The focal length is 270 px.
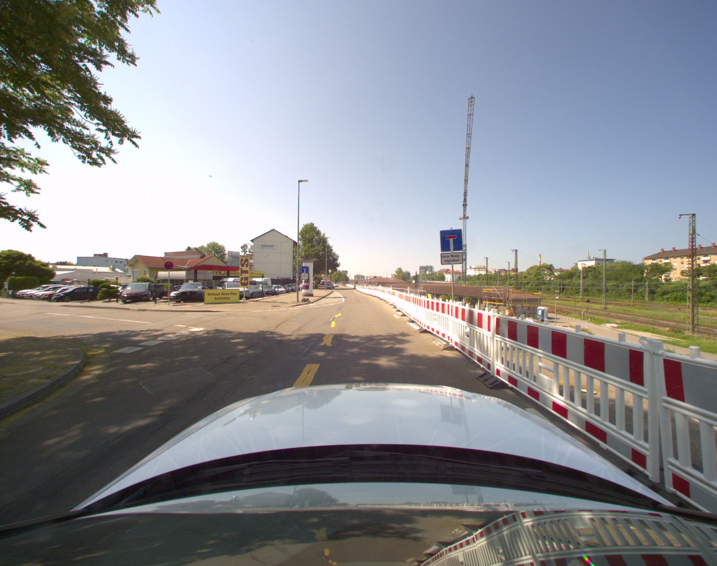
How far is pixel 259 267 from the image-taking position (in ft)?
225

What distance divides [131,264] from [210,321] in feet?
179

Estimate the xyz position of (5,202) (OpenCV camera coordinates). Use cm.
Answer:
(-1022, -223, 765)

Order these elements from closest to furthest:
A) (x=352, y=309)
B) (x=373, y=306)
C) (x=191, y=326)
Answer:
1. (x=191, y=326)
2. (x=352, y=309)
3. (x=373, y=306)

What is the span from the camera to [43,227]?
7.93m

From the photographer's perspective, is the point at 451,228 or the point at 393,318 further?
the point at 393,318

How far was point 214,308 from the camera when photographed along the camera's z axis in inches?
705

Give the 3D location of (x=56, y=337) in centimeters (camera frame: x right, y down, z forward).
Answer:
(-948, 170, 827)

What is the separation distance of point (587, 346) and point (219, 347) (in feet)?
87.5

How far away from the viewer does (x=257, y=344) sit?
6872mm

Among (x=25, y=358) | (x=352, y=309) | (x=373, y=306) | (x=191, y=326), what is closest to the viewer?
(x=25, y=358)

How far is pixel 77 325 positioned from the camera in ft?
34.4

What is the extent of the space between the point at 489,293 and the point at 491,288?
2919 mm

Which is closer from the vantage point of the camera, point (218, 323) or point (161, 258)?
point (218, 323)

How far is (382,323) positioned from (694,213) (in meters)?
46.3

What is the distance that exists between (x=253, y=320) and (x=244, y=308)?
7473mm

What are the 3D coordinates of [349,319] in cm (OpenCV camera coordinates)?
(-60, 160, 1154)

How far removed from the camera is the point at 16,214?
7.49 metres

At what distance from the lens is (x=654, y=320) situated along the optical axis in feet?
174

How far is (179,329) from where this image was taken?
9397 millimetres

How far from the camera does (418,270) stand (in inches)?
300

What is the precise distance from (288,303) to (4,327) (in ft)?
44.1

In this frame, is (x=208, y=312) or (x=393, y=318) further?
(x=208, y=312)
